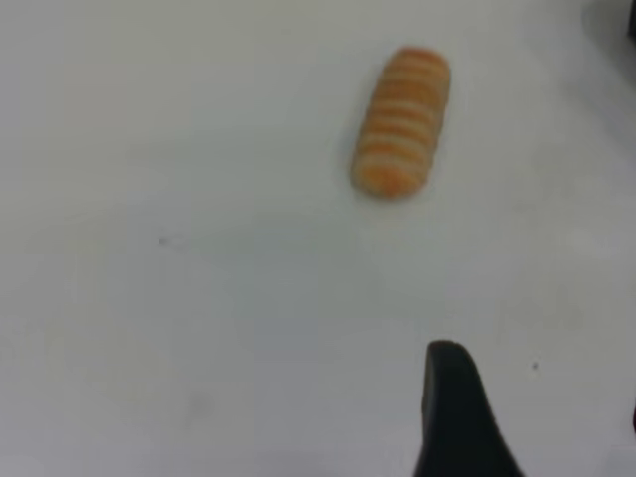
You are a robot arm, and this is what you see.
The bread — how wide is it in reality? roughly 0.064 meters
